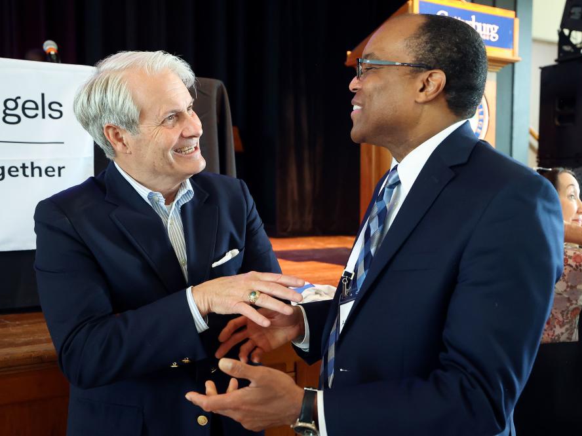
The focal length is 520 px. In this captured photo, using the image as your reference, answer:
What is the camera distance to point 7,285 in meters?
1.82

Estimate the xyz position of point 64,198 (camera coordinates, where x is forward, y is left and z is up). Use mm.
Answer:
(1155, 510, 44)

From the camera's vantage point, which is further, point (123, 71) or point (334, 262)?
point (334, 262)

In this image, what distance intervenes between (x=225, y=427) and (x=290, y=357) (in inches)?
24.7

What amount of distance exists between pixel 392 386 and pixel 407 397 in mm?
29

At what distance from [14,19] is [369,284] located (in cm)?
466

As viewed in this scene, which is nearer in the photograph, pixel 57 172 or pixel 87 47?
pixel 57 172

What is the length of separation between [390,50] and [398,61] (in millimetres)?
31

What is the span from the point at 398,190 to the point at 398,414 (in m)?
0.42

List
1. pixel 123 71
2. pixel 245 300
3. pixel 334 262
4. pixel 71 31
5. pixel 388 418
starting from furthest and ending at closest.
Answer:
1. pixel 71 31
2. pixel 334 262
3. pixel 123 71
4. pixel 245 300
5. pixel 388 418

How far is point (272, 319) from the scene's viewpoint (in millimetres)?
1166

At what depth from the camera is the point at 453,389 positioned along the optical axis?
775 mm

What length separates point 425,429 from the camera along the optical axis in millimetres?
781

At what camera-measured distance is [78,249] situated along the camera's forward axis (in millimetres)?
1089

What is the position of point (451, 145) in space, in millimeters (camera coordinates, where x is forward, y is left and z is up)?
(949, -294, 134)

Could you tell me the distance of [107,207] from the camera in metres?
1.16

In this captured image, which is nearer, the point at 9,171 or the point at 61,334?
the point at 61,334

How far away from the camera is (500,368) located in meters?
0.77

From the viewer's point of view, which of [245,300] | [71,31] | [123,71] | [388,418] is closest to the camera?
[388,418]

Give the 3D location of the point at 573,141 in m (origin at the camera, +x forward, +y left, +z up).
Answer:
(4.83, -2.62, 0.71)

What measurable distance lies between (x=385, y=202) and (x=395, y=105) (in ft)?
0.67

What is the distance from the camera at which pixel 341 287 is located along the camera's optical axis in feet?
3.49

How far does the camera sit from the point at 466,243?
0.82 m
